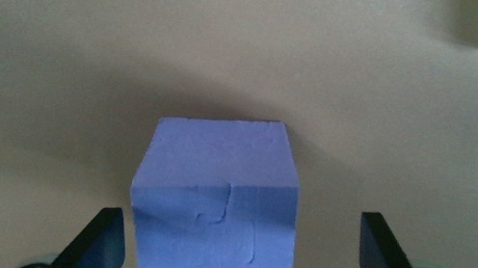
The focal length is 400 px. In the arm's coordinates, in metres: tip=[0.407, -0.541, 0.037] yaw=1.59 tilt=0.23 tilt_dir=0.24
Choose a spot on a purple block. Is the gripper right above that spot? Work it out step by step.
Purple block: pixel (215, 215)
Spot straight below the gripper: (242, 231)
Error right in the picture ≈ -0.009 m
Error up in the picture ≈ 0.022 m
Picture right, in the arm's axes = (cos(yaw), sin(yaw)) = (cos(1.59), sin(1.59)) = (-0.019, 1.000)
Picture up, in the arm's axes = (-sin(yaw), cos(yaw)) = (-1.000, -0.019)
Move = error right · picture right + error up · picture up = -0.009 · (-0.019, 1.000) + 0.022 · (-1.000, -0.019) = (-0.022, -0.009) m
Target = tip + move = (0.407, -0.541) + (-0.022, -0.009) = (0.385, -0.550) m
Distance to move = √((-0.022)² + (-0.009)²) = 0.024 m
Lined up (within 0.02 m)? 0.024 ≥ 0.02, so no
